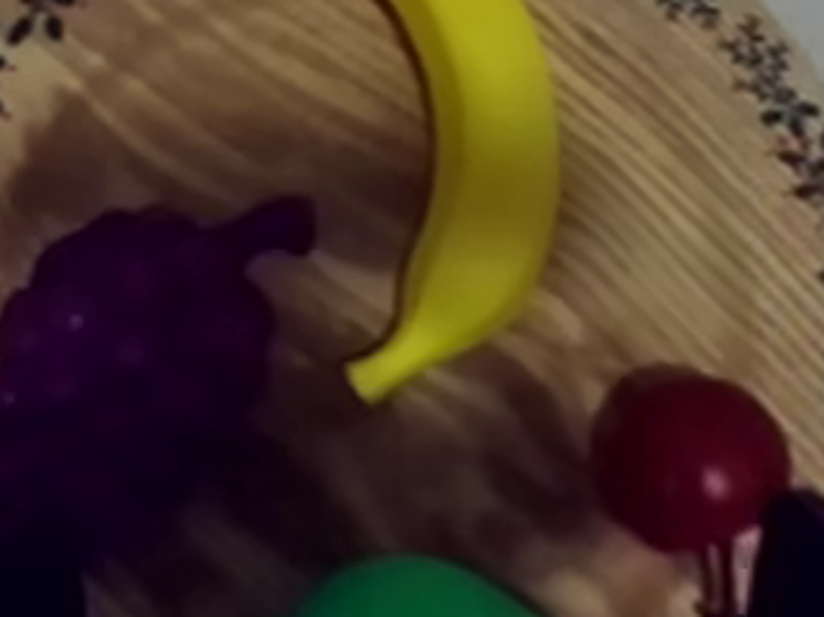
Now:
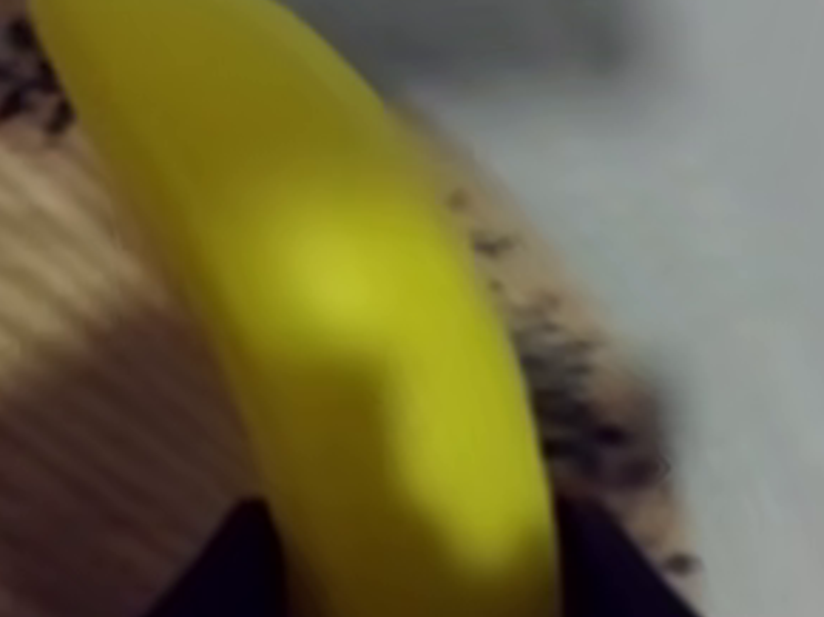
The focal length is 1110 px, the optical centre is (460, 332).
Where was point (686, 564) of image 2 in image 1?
out of view
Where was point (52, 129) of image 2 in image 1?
out of view
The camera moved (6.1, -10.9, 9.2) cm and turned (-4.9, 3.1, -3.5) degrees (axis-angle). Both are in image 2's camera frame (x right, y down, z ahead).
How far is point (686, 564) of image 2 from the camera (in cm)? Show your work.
Match in image 1: out of view, so can't triangulate
Depth by eye ≈ 23.0 cm
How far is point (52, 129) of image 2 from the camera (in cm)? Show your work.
Match in image 1: out of view, so can't triangulate
Depth by eye ≈ 20.6 cm
